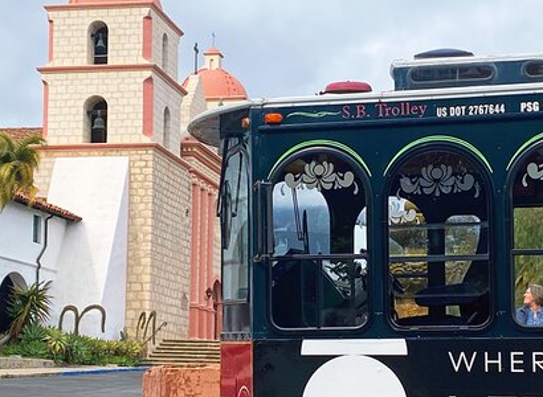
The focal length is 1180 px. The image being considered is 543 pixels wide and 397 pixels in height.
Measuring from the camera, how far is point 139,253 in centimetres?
5081

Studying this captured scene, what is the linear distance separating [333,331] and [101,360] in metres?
38.0

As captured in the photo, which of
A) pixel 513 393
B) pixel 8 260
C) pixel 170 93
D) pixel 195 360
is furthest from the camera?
pixel 170 93

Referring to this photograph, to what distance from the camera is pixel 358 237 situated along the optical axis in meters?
7.06

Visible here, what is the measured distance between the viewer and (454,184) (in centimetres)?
703

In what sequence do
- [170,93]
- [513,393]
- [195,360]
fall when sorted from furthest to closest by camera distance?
1. [170,93]
2. [195,360]
3. [513,393]

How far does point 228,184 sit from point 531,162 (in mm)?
1971

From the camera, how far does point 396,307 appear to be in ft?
22.8

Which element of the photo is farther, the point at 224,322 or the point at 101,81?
the point at 101,81

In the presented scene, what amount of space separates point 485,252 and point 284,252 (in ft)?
3.98

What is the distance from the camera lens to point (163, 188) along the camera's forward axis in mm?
52409

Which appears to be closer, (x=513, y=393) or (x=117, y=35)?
(x=513, y=393)

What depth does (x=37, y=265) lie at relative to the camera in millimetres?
46907

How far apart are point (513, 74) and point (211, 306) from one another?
50.7 metres

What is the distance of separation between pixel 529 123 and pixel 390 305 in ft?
4.44

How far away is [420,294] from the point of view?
6.94 metres

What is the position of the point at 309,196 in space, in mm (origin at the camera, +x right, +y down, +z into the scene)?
(231, -12, 7216)

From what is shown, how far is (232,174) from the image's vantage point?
25.2 feet

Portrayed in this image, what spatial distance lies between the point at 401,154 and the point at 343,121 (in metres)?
0.42

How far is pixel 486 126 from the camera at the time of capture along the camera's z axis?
702 centimetres

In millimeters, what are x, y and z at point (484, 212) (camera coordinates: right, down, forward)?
(1247, 81, 6894)

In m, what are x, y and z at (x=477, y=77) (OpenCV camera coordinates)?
(1.29, -0.76, 7.37)
